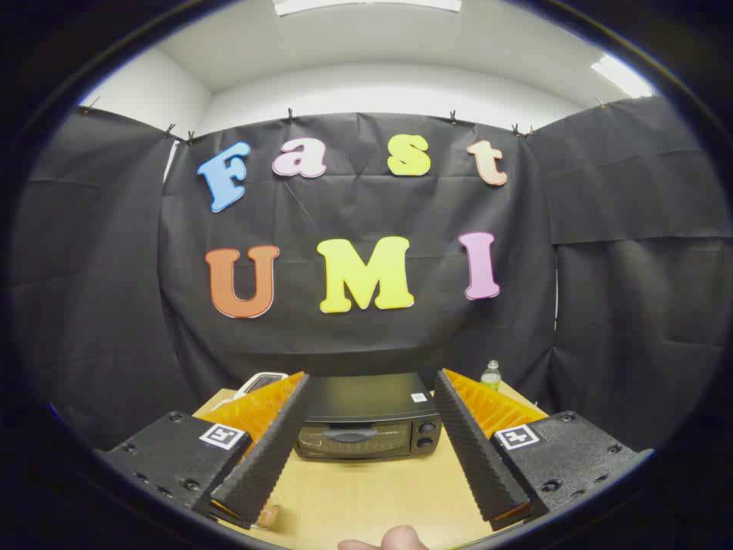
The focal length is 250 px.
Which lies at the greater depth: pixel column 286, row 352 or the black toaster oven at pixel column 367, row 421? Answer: Probably pixel column 286, row 352.
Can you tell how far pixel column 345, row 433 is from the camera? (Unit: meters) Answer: Roughly 0.376 meters from the viewpoint.
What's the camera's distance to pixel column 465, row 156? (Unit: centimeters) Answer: 101.8 centimeters.
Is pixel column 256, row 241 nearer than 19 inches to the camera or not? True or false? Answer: false
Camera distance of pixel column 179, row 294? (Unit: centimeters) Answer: It's about 78.7 centimeters away.
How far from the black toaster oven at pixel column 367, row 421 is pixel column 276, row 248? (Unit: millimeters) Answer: 741 millimeters or so.
